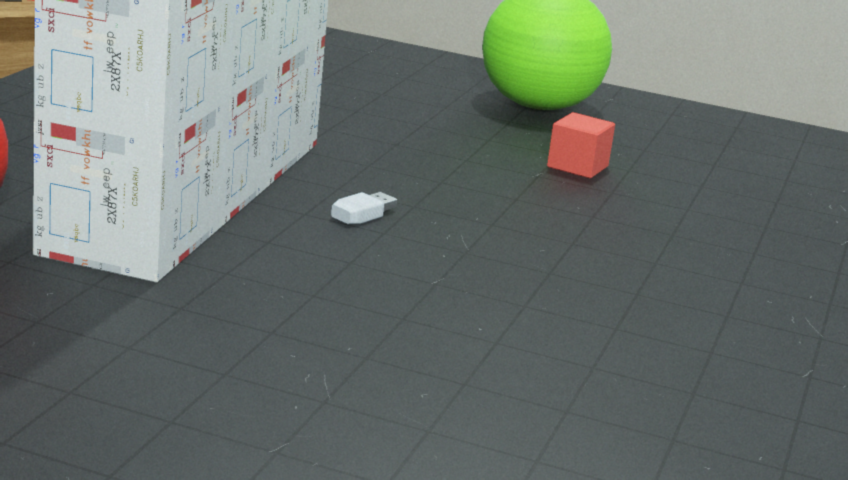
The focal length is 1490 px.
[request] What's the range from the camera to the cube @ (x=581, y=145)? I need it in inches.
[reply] 32.5 inches.
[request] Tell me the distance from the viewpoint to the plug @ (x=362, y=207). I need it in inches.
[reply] 28.7 inches.
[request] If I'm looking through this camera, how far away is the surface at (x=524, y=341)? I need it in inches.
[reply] 24.9 inches.
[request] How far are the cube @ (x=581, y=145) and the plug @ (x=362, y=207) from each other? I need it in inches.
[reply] 6.1 inches.
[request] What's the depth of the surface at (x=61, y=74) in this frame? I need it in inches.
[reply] 24.5 inches.
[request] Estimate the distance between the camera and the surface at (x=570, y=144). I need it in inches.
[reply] 32.6 inches.
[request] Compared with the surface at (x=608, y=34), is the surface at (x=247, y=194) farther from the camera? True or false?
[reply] False.
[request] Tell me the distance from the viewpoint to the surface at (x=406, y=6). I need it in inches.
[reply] 131.3 inches.
